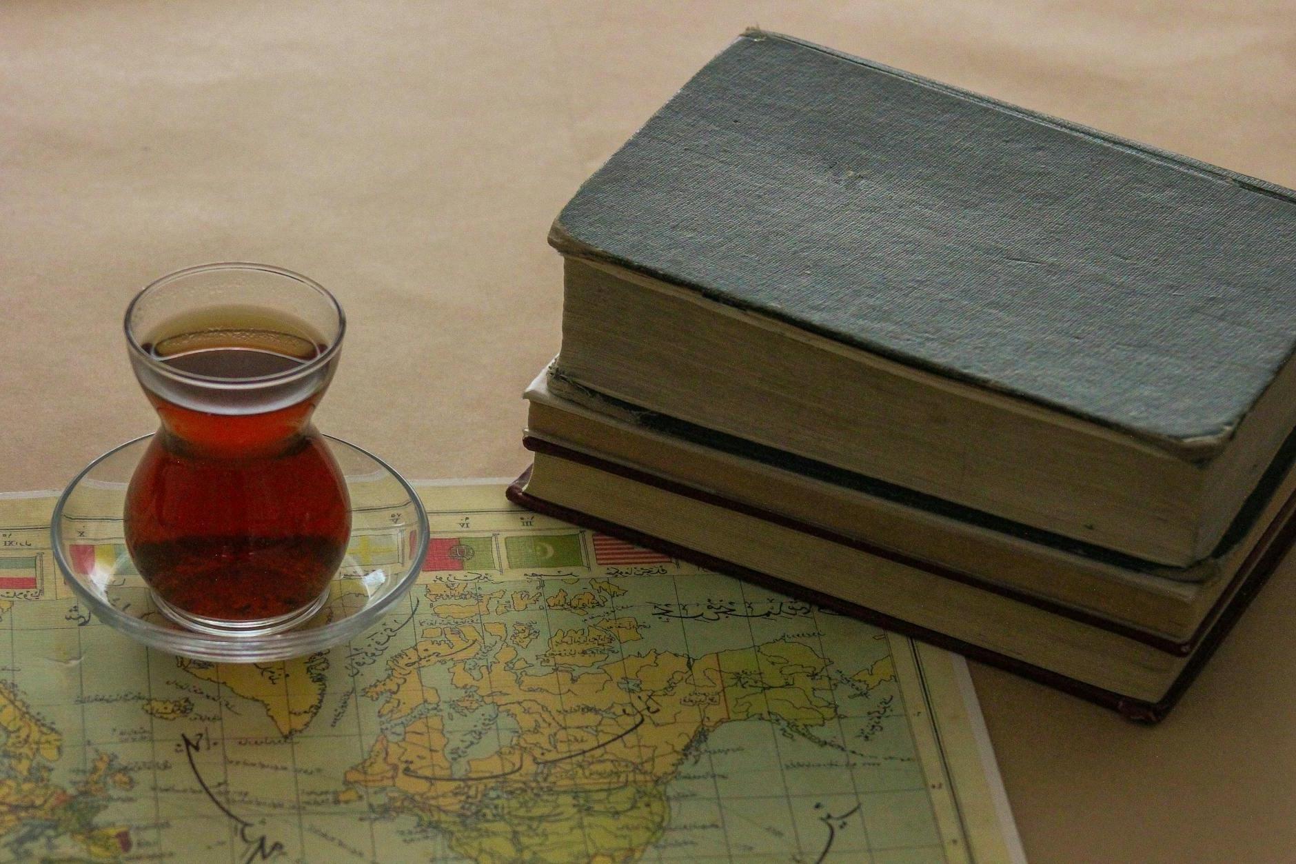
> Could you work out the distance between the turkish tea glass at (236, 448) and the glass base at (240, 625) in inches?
2.2 inches or so.
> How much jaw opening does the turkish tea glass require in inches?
Somewhere near 1.9 inches.
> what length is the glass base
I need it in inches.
I'd put the glass base at 1.8 inches.
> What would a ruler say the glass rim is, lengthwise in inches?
I make the glass rim about 2.2 inches.
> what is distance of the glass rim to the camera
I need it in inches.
Around 23.2 inches.
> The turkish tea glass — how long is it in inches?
That's around 3.9 inches.
